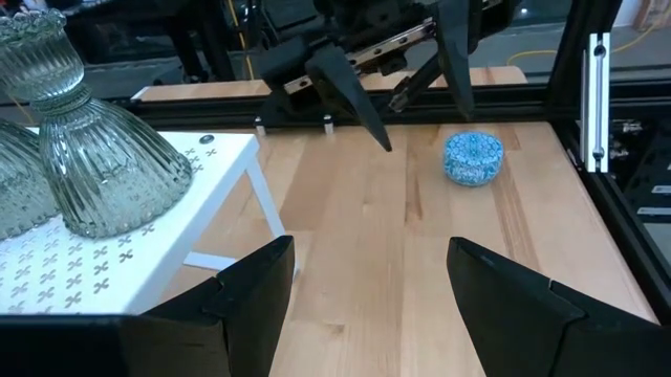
Query: From where this photo was taken, how far away is the light blue candle? I need it in m.
Result: About 0.363 m
Query: I'm curious how wide the light blue candle is. I need it in m.
Result: About 0.060 m
